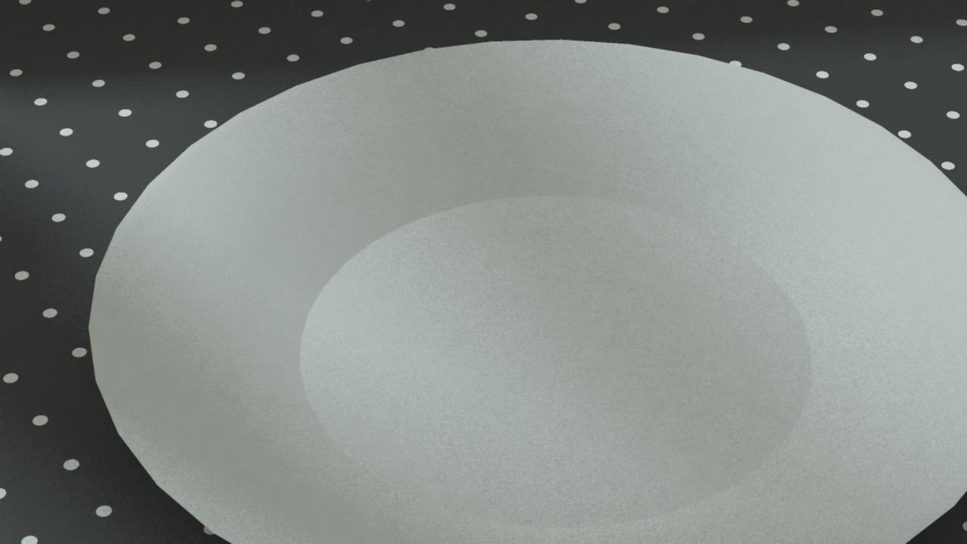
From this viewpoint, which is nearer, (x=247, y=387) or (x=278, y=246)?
(x=247, y=387)

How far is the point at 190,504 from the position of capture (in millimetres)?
340

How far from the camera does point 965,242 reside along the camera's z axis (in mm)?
395

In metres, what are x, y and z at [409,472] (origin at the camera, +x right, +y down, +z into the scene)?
(-0.013, 0.034, 0.366)

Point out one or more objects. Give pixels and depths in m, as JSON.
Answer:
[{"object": "plate", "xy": [544, 310], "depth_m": 0.400}]

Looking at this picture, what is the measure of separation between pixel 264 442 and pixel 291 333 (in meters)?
0.036

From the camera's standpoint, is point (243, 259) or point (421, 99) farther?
point (421, 99)

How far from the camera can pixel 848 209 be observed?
41.1 cm

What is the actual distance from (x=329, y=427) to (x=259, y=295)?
0.035 metres

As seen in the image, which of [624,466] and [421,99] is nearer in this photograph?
[624,466]

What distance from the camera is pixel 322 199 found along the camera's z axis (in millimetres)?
418

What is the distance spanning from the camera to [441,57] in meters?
0.443

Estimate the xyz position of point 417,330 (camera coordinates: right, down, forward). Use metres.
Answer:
(-0.012, 0.011, 0.396)

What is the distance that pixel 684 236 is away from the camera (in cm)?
41.8

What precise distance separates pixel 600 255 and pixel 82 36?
0.140 meters

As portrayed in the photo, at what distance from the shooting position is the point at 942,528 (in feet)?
1.186

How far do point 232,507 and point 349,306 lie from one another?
68mm

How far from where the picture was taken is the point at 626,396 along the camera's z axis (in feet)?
1.251
